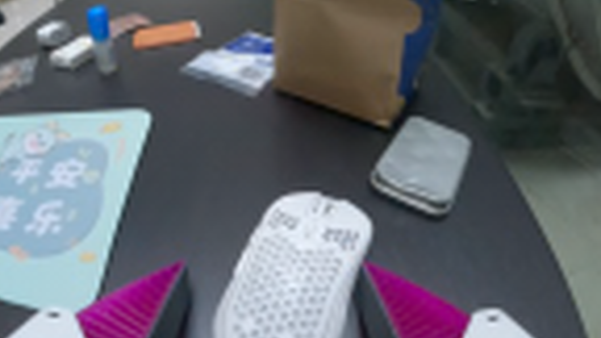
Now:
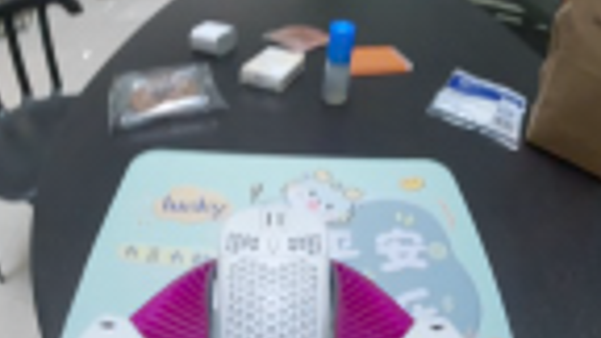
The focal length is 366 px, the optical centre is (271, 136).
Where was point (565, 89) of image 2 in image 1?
[286, 25]
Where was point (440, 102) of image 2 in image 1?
[197, 61]
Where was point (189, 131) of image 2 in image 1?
[6, 103]
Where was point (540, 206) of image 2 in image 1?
[236, 146]
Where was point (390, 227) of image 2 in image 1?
[69, 158]
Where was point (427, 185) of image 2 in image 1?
[122, 128]
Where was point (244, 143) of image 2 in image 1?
[24, 108]
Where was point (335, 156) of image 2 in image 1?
[72, 111]
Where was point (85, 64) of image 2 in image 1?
hidden
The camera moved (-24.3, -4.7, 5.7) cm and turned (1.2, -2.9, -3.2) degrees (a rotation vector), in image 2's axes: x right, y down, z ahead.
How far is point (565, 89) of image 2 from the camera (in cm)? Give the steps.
Same point in image 1: (286, 25)
Lens distortion: too large to triangulate
Depth by eye ≈ 25.8 cm
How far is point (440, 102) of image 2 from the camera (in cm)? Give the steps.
Same point in image 1: (197, 61)
Lens distortion: too large to triangulate
Depth by eye ≈ 36.6 cm
